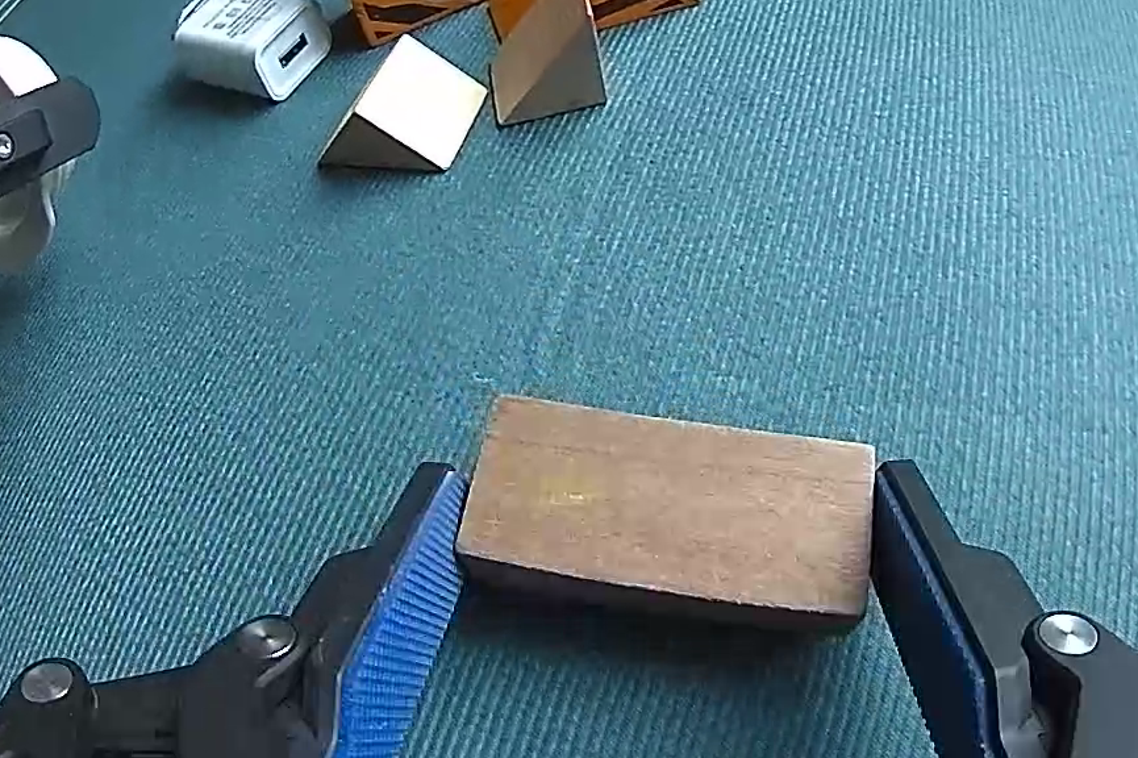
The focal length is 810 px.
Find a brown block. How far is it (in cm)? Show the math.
Pixel: (591, 505)
Opposite edges: (469, 487), (868, 543)
Size in pixels = sqrt((868 - 469)**2 + (543 - 487)**2) = 403 px
Physical size ~ 5.8 cm
Depth = focal length * physical size / size in pixels = 810 * 5.8 / 403 = 11.7 cm
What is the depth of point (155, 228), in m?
0.190
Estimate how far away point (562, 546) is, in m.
0.108
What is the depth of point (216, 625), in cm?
12.5
